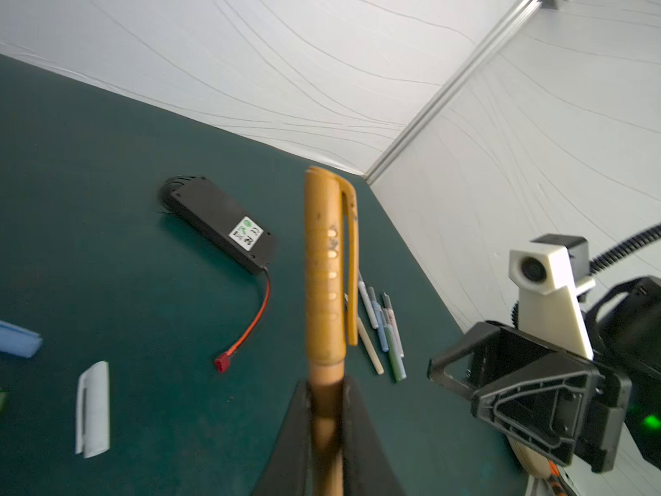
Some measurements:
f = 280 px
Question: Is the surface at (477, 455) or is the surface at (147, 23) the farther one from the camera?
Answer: the surface at (477, 455)

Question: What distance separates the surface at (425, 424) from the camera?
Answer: 0.421 m

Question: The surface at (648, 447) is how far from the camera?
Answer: 0.242 m

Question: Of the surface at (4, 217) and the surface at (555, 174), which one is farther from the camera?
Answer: the surface at (555, 174)

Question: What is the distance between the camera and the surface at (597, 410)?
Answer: 0.193 m

